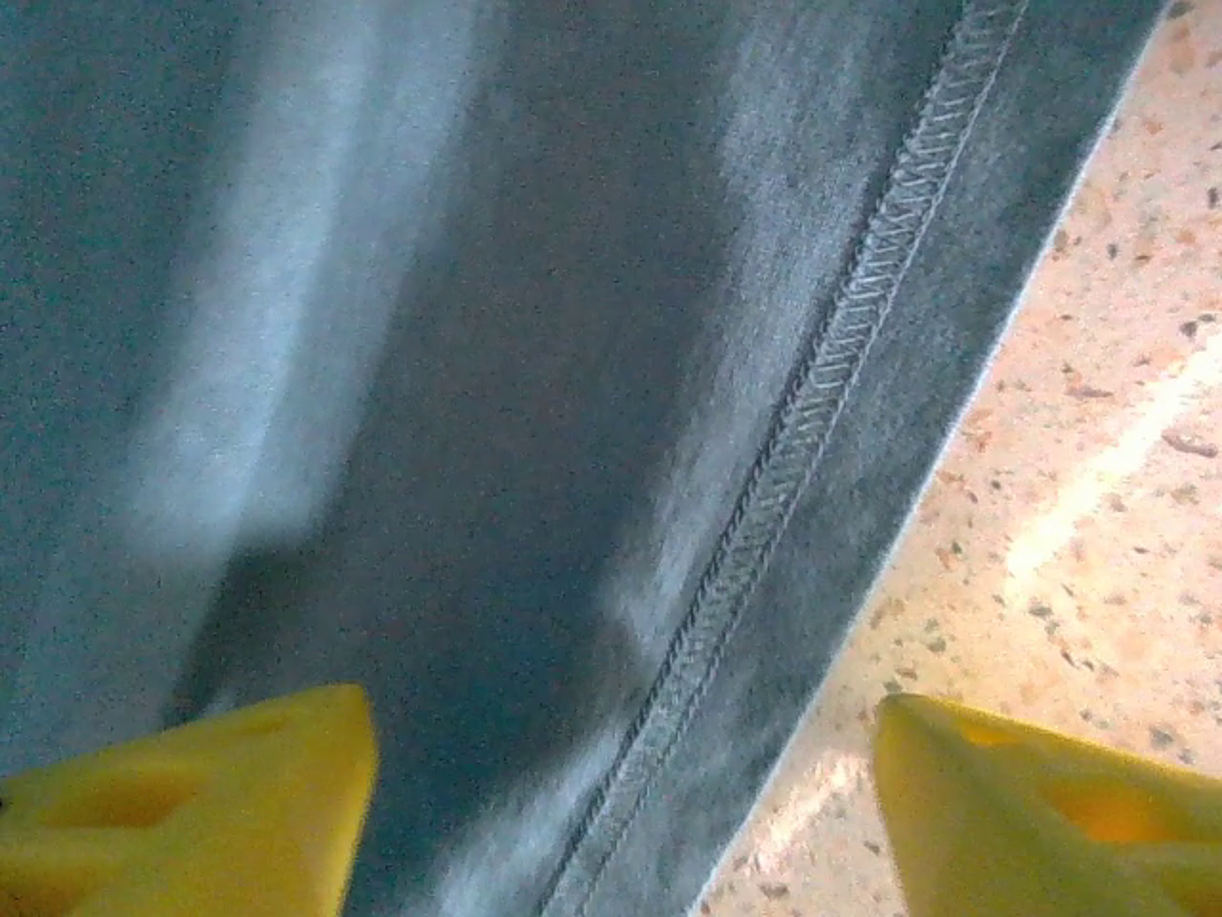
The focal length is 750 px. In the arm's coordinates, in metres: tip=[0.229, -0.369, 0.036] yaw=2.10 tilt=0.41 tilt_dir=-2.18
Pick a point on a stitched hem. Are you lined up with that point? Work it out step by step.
Stitched hem: at (841, 363)
Spot straight below the gripper: (641, 678)
Error right in the image ≈ 0.027 m
Error up in the image ≈ 0.046 m
Image right, in the arm's axes = (cos(yaw), sin(yaw)) = (cos(2.10), sin(2.10)) = (-0.505, 0.863)
Image up, in the arm's axes = (-sin(yaw), cos(yaw)) = (-0.863, -0.505)
Move = error right × image right + error up × image up = 0.027 × (-0.505, 0.863) + 0.046 × (-0.863, -0.505) = (-0.053, 0.000) m
Goal = tip + move = (0.229, -0.369) + (-0.053, 0.000) = (0.176, -0.369) m
Length of the move = √((-0.053)² + 0.000²) = 0.053 m
Lined up (within 0.02 m)? 0.053 ≥ 0.02, so no
